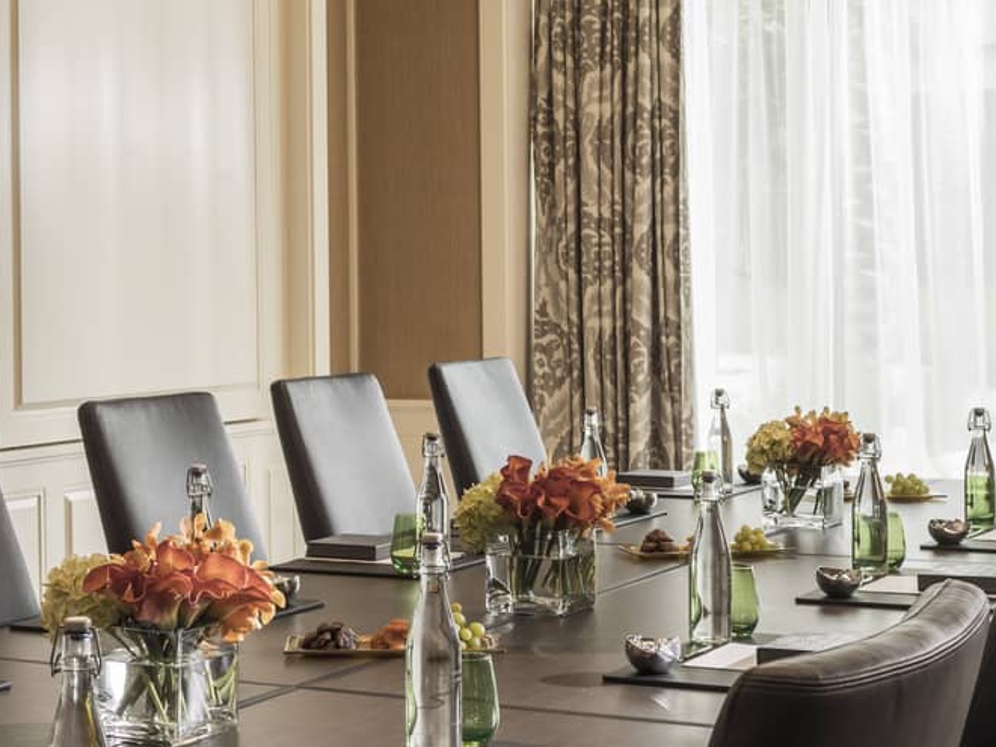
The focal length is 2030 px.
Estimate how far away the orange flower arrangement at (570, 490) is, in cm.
293.2
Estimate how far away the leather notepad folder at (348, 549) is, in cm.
366.4
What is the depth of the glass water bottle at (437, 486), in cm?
252.8
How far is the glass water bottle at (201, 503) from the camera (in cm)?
279.7
